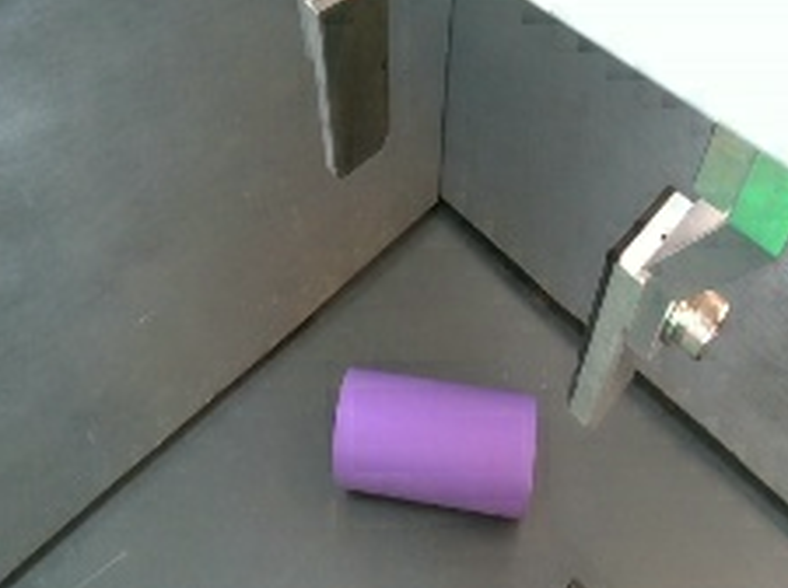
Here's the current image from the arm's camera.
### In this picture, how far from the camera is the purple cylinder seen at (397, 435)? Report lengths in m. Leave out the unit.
0.273

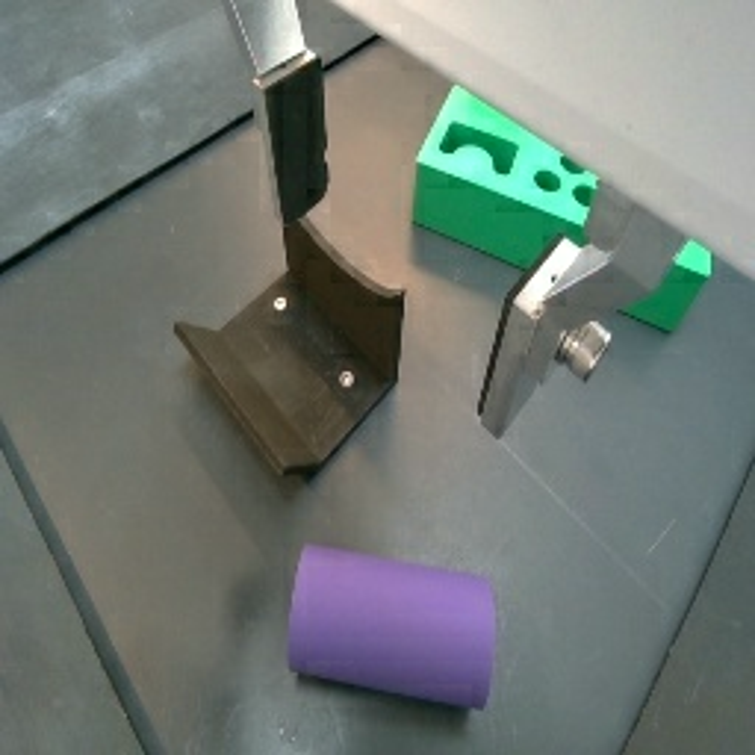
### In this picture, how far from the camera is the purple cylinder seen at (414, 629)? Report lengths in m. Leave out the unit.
0.222

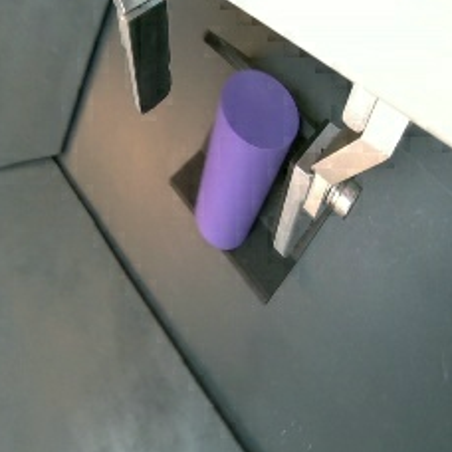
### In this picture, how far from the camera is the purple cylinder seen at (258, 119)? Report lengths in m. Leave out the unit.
0.184

